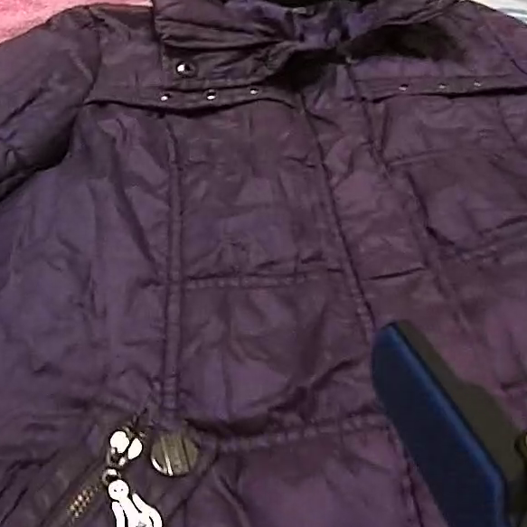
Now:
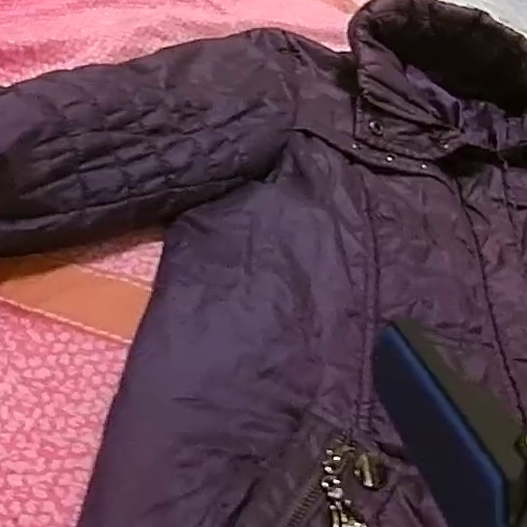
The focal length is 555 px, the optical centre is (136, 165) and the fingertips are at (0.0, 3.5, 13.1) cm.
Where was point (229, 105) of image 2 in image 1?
[8, 103]
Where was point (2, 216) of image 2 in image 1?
out of view
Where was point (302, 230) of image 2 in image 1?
[79, 207]
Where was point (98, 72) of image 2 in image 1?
out of view
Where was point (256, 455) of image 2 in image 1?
[38, 458]
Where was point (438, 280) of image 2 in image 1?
[257, 214]
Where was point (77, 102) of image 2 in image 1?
out of view
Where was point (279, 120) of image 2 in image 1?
[67, 99]
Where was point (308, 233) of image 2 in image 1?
[86, 209]
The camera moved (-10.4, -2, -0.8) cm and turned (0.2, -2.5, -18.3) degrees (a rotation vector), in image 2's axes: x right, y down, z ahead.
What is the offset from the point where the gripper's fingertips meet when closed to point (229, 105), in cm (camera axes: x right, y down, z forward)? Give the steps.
In image 1: (8, 103)
Lens distortion: small
With the camera's turn undone = (8, 103) rotated by (-0.2, 2.5, 18.3) degrees = (58, 73)
Parallax in x = 58 − 229 = -171 px
Pixels from centre = 58 − 136 = -78 px
Depth = (focal length × move right − pixels from centre × move ahead) / parallax = (555 × (-10.4) − (-78) × (-0.8)) / (-171) = (-5772 − 62.4) / (-171) = -5834.4 / (-171) = 34.1 cm
Right of the camera = (x − centre x) × depth / focal length = (229 − 136) × 34.1 / 555 = 5.7 cm
Down from the camera = (y − centre y) × depth / focal length = (105 − 165) × 34.1 / 555 = -3.7 cm
From the fingertips = (right, down, depth) − fingertips = (5.7, -3.7, 34.1) − (0.0, 3.5, 13.1) = (5.7, -7.2, 21.0) cm
If I closed now, would that point be between the fingertips? no
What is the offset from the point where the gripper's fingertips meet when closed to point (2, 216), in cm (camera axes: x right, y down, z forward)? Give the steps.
In image 1: out of view, so can't triangulate
Depth ≈ 24.7 cm
Right of the camera = (x − centre x) × depth / focal length = (2 − 136) × 24.7 / 555 = -6.0 cm
Down from the camera = (y − centre y) × depth / focal length = (216 − 165) × 24.7 / 555 = 2.3 cm
From the fingertips = (right, down, depth) − fingertips = (-6.0, 2.3, 24.7) − (0.0, 3.5, 13.1) = (-6.0, -1.2, 11.6) cm
If I closed now, would that point be between the fingertips? no
